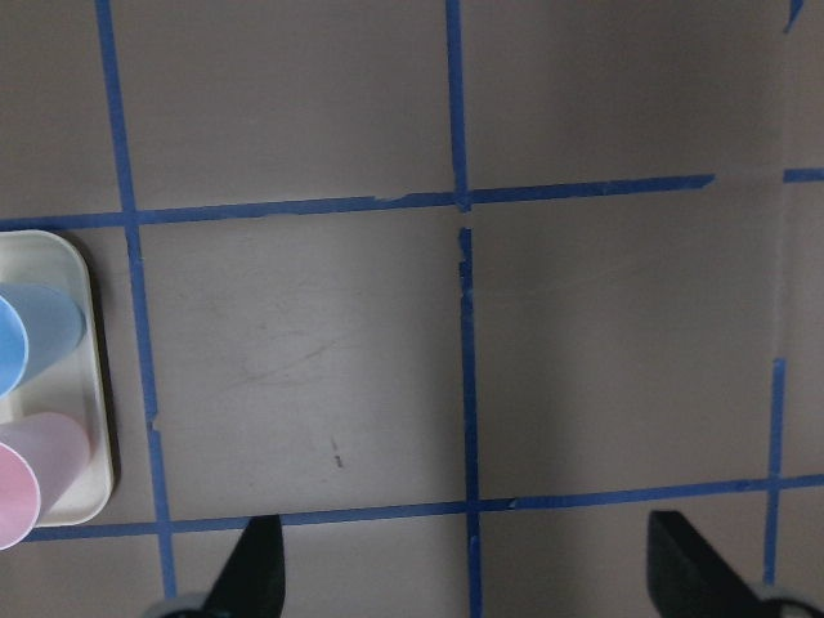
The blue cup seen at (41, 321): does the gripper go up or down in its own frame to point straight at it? You'd move up.
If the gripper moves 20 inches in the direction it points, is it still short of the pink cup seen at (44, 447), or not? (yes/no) no
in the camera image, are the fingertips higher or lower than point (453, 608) The fingertips are higher in the camera image.
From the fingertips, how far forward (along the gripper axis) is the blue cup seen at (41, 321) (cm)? Close to 22.4 centimeters.
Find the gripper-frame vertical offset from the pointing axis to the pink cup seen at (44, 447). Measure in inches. Shift 2.3 inches down.
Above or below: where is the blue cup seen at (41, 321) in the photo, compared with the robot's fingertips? The blue cup seen at (41, 321) appears above the robot's fingertips in the photo.
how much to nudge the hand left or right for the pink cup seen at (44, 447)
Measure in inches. From here, 10.2 inches to the left.
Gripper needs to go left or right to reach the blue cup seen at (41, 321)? left
